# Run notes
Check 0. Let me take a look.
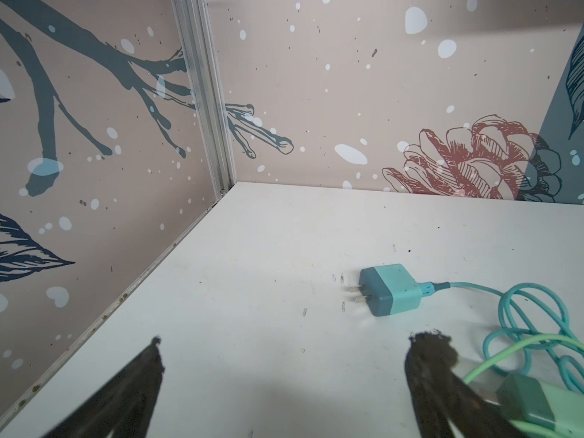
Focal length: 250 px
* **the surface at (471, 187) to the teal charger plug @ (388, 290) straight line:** 13 inches
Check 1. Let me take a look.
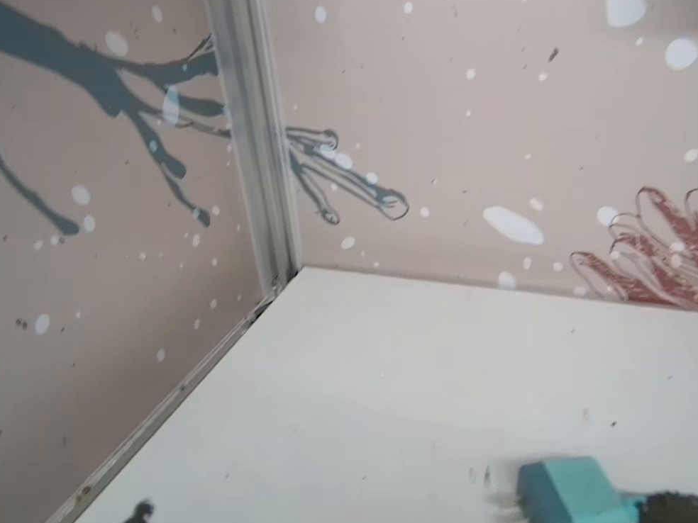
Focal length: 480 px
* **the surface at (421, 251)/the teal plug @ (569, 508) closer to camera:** the teal plug @ (569, 508)
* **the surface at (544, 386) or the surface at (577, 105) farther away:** the surface at (577, 105)
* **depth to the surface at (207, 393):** 15 inches
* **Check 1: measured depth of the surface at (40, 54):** 13 inches
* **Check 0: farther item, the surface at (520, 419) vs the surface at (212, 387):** the surface at (212, 387)
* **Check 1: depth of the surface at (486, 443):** 12 inches
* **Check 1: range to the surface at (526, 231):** 19 inches
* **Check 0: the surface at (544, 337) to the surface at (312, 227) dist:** 10 inches
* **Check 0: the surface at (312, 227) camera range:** 15 inches
